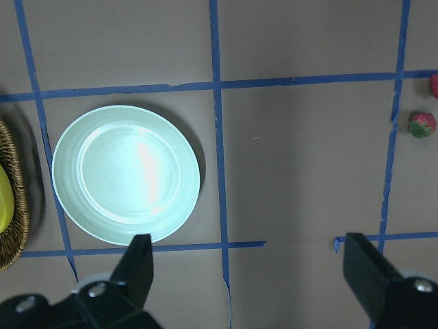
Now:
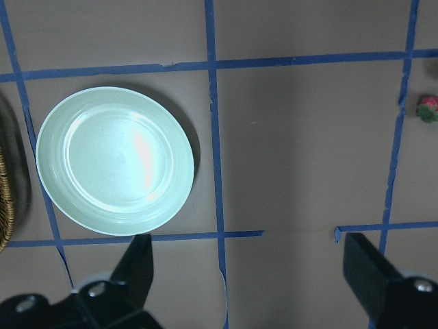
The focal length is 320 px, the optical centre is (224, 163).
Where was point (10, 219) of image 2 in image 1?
[25, 229]
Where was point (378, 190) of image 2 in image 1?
[374, 202]
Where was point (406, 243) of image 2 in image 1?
[402, 253]
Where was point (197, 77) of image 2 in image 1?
[203, 96]
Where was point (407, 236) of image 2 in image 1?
[403, 247]
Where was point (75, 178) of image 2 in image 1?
[87, 190]
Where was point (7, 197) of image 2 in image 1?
[23, 208]
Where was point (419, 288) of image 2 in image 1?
on the gripper
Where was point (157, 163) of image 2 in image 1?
[164, 176]
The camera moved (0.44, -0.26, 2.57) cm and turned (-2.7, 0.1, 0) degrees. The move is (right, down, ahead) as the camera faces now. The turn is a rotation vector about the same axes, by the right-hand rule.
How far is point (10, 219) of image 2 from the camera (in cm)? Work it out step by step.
Match in image 1: (25, 229)
Lens distortion: small
Without the rotation = (25, 229) rotated by (2.7, -0.1, 0) degrees = (26, 213)
Disparity in x = 26 − 10 = 16 px
Pixels from centre = 26 − 224 = -198 px
Depth = (focal length × move right − pixels from centre × move ahead) ÷ disparity = (320 × 0.44 − (-198) × 2.57) ÷ 16 = (140.8 − (-508.86)) ÷ 16 = 649.66 ÷ 16 = 40.6 cm
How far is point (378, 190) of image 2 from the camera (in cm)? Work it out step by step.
Match in image 1: (374, 202)
Lens distortion: small
Without the rotation = (374, 202) rotated by (2.7, -0.1, 0) degrees = (373, 187)
Disparity in x = 373 − 378 = -5 px, too small to triangulate
Depth ≈ 44.3 cm
